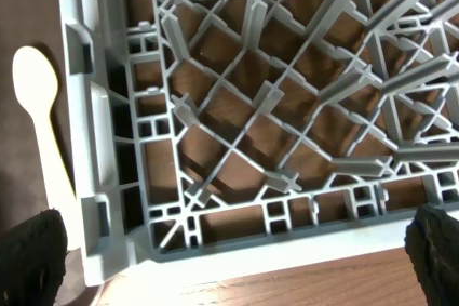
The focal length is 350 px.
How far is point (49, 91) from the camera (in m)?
0.275
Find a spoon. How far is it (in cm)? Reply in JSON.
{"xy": [36, 85], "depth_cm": 27.5}
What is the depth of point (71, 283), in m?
0.263
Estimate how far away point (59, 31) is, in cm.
29.3
